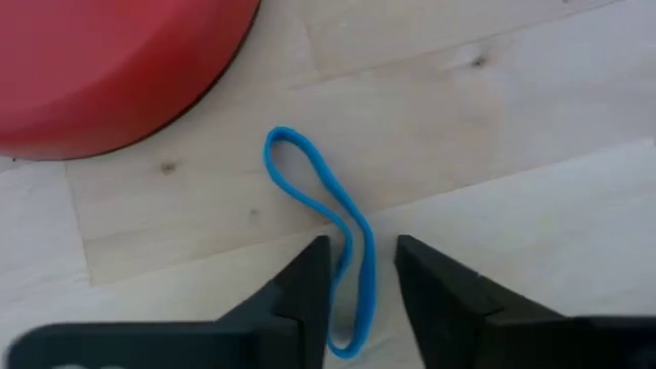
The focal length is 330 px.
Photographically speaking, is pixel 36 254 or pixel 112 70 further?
pixel 36 254

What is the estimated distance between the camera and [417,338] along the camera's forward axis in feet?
0.290

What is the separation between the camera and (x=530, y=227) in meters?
0.089

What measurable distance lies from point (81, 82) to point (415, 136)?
8.5 cm

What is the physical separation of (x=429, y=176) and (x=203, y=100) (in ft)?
0.225

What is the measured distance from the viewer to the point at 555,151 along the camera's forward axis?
0.090 metres

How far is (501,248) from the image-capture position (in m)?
0.089

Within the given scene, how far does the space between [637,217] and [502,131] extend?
0.137 feet

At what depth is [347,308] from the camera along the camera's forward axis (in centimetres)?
9.5

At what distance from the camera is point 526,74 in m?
0.091

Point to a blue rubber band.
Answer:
(366,280)

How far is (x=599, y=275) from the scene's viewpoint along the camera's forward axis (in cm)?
8.7

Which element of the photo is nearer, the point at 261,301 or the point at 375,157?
the point at 261,301

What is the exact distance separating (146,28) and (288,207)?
2.20 inches

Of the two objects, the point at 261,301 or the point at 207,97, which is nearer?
the point at 261,301

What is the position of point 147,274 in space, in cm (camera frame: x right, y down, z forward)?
(-5.5, 2.6, 9.8)

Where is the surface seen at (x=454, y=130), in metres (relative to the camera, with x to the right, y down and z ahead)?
(0.035, -0.016, 0.093)

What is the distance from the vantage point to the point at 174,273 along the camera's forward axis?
0.320ft
